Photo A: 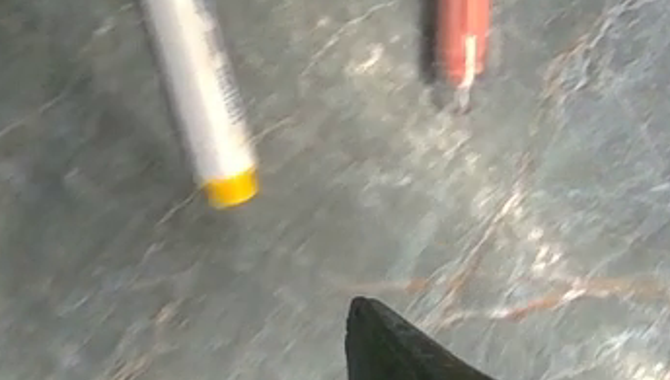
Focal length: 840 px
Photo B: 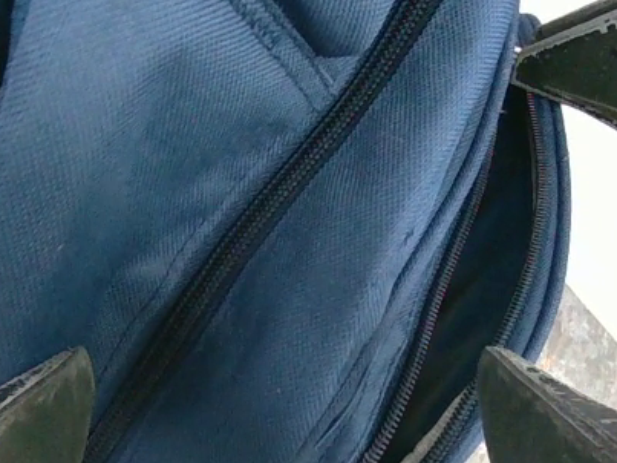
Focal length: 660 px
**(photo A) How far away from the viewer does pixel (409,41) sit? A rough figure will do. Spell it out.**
One hundred ninety-three millimetres.

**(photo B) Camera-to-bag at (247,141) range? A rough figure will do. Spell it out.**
One hundred twenty-eight millimetres.

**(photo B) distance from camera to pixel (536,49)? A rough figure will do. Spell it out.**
Two hundred thirty-four millimetres.

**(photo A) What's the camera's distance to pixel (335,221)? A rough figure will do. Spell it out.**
One hundred ninety-seven millimetres.

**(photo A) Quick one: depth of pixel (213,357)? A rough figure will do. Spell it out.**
One hundred ninety-seven millimetres.

